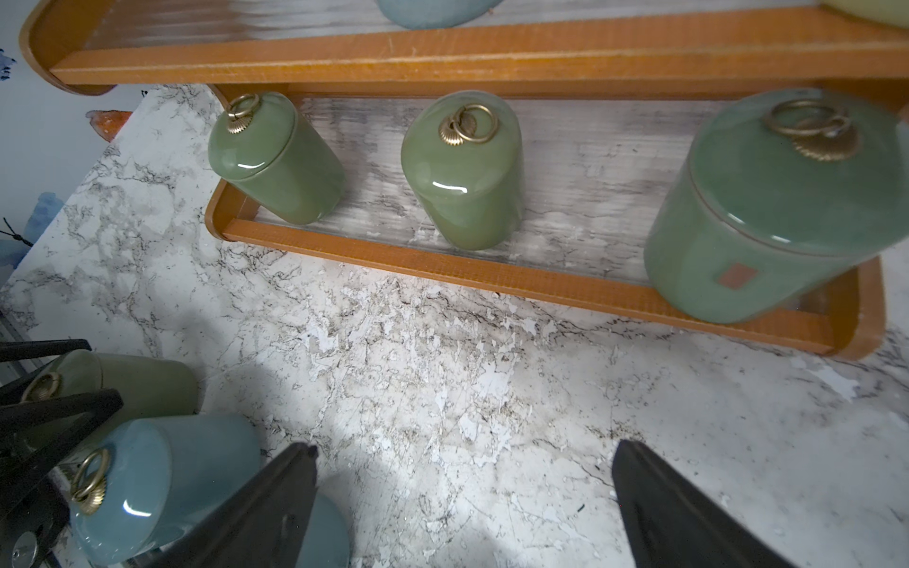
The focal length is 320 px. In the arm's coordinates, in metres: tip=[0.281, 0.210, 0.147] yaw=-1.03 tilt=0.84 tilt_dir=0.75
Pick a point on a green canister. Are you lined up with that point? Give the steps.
Green canister: pixel (787, 202)
Spot straight below the gripper: (503, 432)
Offset right in the image ≈ 0.123 m
Offset up in the image ≈ 0.084 m
Image right, in the arm's axes = (cos(yaw), sin(yaw)) = (cos(-1.03), sin(-1.03)) = (0.515, -0.857)
Image up, in the arm's axes = (-sin(yaw), cos(yaw)) = (0.857, 0.515)
Move = offset right × image right + offset up × image up = 0.123 × (0.515, -0.857) + 0.084 × (0.857, 0.515) = (0.135, -0.062) m
New position = tip + move = (0.281, 0.210) + (0.135, -0.062) = (0.416, 0.148) m
Distance to move = √(0.135² + (-0.062)²) = 0.149 m
Lined up (within 0.02 m)? 0.149 ≥ 0.02, so no
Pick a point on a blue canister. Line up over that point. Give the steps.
Blue canister: pixel (168, 466)
Spot straight below the gripper: (503, 432)
Offset right in the image ≈ -0.198 m
Offset up in the image ≈ -0.017 m
Image right, in the arm's axes = (cos(yaw), sin(yaw)) = (cos(-1.03), sin(-1.03)) = (0.515, -0.857)
Image up, in the arm's axes = (-sin(yaw), cos(yaw)) = (0.857, 0.515)
Move = offset right × image right + offset up × image up = -0.198 × (0.515, -0.857) + (-0.017) × (0.857, 0.515) = (-0.117, 0.161) m
New position = tip + move = (0.281, 0.210) + (-0.117, 0.161) = (0.164, 0.371) m
Distance to move = √((-0.117)² + 0.161²) = 0.199 m
Lined up already (within 0.02 m)? 0.199 ≥ 0.02, so no
